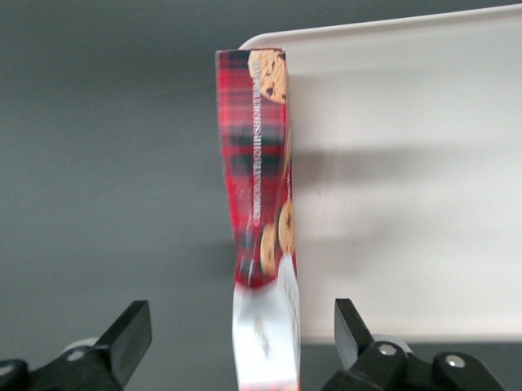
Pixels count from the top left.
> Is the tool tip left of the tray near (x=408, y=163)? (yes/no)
Yes
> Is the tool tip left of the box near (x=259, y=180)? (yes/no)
Yes
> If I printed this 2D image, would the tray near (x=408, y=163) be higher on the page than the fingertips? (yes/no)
Yes.
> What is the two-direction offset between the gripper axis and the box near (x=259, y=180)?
It's 0.4 inches right and 2.4 inches up.
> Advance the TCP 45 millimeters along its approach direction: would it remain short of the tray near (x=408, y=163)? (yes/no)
Yes
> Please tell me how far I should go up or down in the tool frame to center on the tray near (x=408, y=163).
Move 2.6 inches up.
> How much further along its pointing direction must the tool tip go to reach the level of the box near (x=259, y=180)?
That'd be 0.6 inches.
